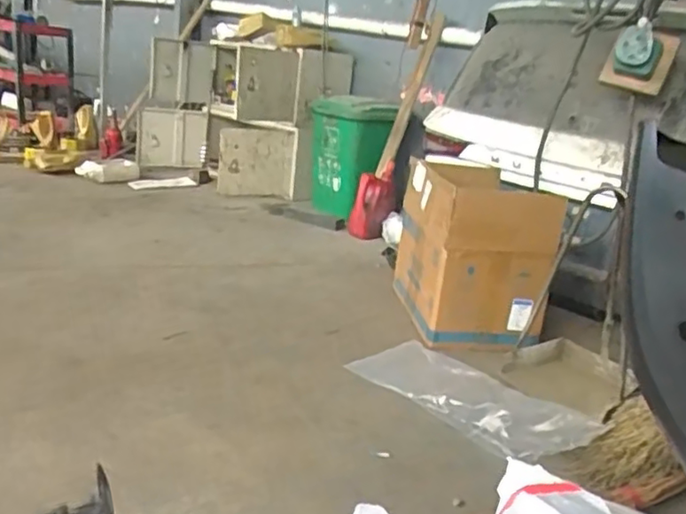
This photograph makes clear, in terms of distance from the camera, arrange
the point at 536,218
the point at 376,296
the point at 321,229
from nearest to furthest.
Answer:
1. the point at 536,218
2. the point at 376,296
3. the point at 321,229

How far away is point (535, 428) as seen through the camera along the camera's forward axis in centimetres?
139.2

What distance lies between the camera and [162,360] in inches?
63.69

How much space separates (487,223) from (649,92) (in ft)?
2.424

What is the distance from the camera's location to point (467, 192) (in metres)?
1.632

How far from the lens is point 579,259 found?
2220mm

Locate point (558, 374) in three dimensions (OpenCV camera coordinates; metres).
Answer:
(0.576, 0.313, 1.700)

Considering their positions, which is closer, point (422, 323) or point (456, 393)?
point (456, 393)

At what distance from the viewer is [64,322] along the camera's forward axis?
5.656ft

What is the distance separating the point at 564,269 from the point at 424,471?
121.1 cm

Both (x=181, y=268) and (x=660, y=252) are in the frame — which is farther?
(x=181, y=268)

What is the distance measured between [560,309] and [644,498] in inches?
38.14

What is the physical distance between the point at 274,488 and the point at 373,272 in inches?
51.58

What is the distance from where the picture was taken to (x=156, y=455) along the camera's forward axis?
48.30 inches

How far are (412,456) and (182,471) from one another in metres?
0.465

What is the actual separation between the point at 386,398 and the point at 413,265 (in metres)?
0.602

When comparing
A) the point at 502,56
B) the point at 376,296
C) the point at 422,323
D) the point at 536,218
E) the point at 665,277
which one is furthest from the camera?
the point at 502,56

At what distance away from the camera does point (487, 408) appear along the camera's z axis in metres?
1.390

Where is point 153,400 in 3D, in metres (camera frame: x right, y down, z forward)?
(-0.420, 0.318, 1.413)

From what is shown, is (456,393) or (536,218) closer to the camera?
(456,393)

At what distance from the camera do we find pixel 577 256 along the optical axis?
2.209 metres

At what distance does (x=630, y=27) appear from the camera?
1.918 metres

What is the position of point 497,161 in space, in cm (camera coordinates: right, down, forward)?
(58.3, -35.9, 239.9)
